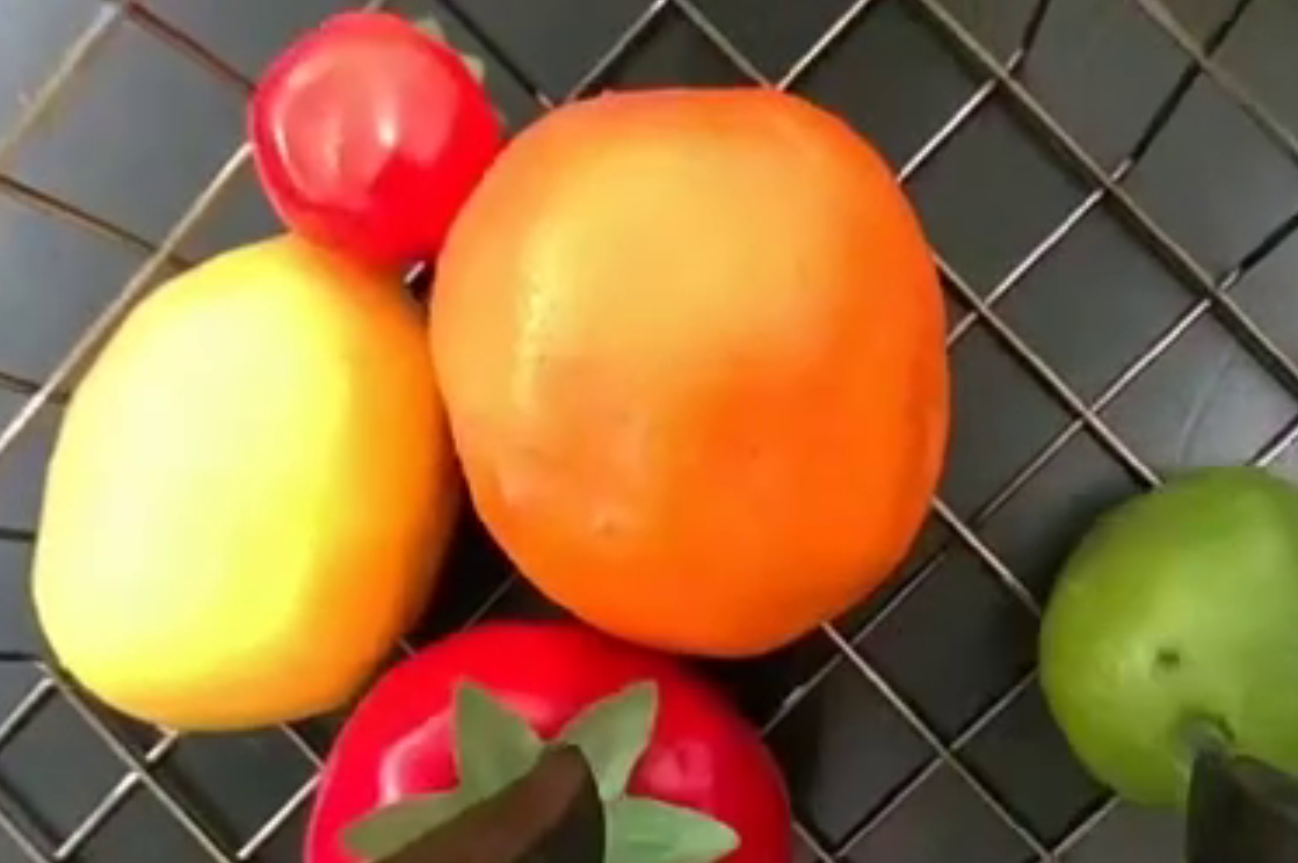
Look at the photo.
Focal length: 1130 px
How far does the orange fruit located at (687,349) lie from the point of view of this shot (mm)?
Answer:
130 mm.
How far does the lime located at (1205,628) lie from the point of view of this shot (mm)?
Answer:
146 mm.
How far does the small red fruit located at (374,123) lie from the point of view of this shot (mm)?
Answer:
148 mm.
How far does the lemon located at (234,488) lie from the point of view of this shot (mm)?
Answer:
152 mm.
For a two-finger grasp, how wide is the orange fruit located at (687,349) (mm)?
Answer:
65 mm.
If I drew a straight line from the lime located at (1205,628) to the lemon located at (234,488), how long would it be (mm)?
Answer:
131 mm.
